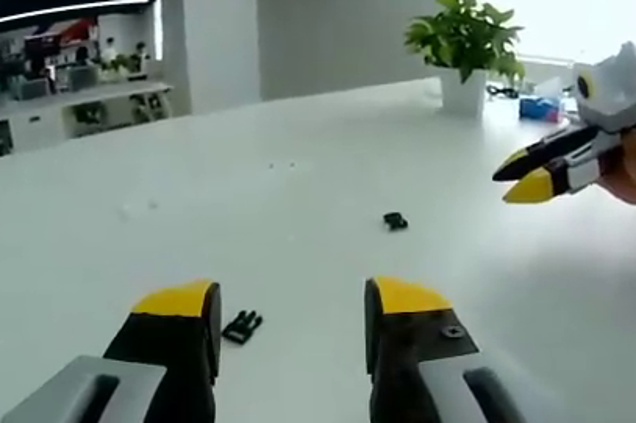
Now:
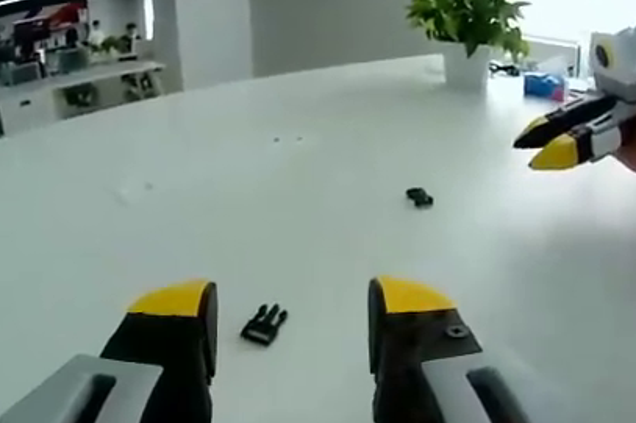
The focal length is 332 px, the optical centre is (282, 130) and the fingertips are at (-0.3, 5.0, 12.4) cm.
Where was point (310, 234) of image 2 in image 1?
[299, 252]
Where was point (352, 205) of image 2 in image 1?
[340, 227]
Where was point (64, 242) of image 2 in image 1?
[74, 253]
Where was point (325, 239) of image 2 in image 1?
[312, 257]
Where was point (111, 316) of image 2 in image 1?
[114, 317]
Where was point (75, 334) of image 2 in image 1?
[76, 341]
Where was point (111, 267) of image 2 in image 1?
[116, 275]
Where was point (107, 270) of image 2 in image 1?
[112, 278]
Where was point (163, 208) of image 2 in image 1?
[165, 226]
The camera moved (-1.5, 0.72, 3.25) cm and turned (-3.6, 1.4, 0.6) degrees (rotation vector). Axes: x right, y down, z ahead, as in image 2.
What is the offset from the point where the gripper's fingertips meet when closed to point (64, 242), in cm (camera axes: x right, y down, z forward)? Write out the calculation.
Match in image 1: (74, 253)
Lens distortion: too large to triangulate
Depth ≈ 25.8 cm
Right of the camera ≈ -21.2 cm
Down from the camera ≈ 10.9 cm
Offset = (right, down, depth) − fingertips = (-21.2, 10.9, 25.8) − (-0.3, 5.0, 12.4) = (-20.9, 5.9, 13.4) cm
Between the fingers? no
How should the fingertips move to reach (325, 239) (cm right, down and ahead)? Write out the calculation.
Match in image 1: (312, 257)
Lens distortion: small
With the camera's turn undone = (312, 257) rotated by (3.6, -1.4, -0.6) degrees = (304, 233)
Disparity in x = 304 − 325 = -21 px
Pixels from centre = 304 − 282 = 22 px
Depth = (focal length × move right − pixels from centre × move ahead) ÷ disparity = (332 × (-1.5) − 22 × 3.25) ÷ (-21) = (-498 − 71.5) ÷ (-21) = -569.5 ÷ (-21) = 27.1 cm
Right of the camera ≈ 3.7 cm
Down from the camera ≈ 9.3 cm
Offset = (right, down, depth) − fingertips = (3.7, 9.3, 27.1) − (-0.3, 5.0, 12.4) = (4.0, 4.3, 14.7) cm
Between the fingers? no
